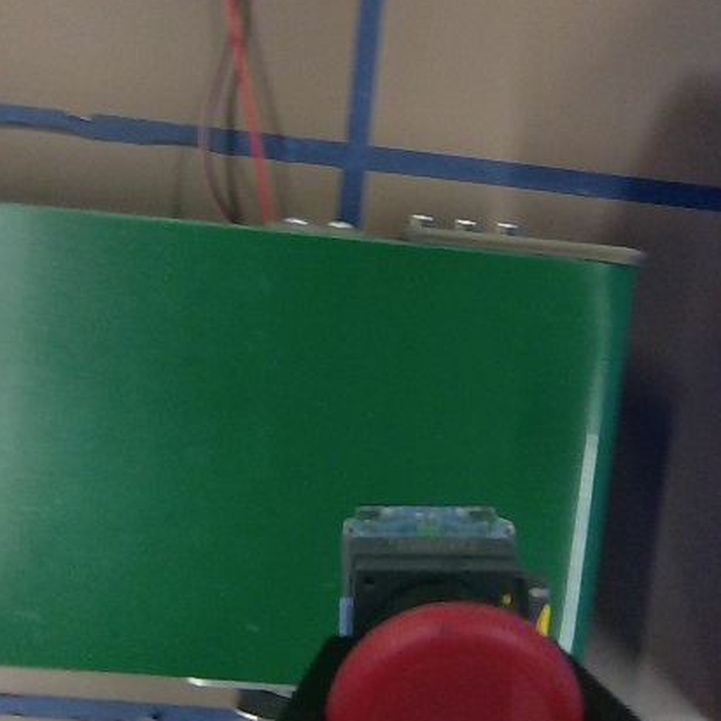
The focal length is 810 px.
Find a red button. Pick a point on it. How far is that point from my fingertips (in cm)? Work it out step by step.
Where the fingertips would meet: pixel (437, 676), depth ≈ 16.0 cm
Red button: pixel (454, 706), depth ≈ 12.3 cm
Forward = object depth - fingertip depth = 12.3 - 16.0 = -3.7 cm
Right of the fingertips ≈ 0.0 cm
Down from the fingertips ≈ -0.9 cm
Straight-line distance = √(forward² + right² + down²) = √((-3.7)² + 0.0² + (-0.9)²) = 3.8 cm
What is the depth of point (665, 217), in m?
0.337
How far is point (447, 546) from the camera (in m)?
0.167
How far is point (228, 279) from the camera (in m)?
0.259
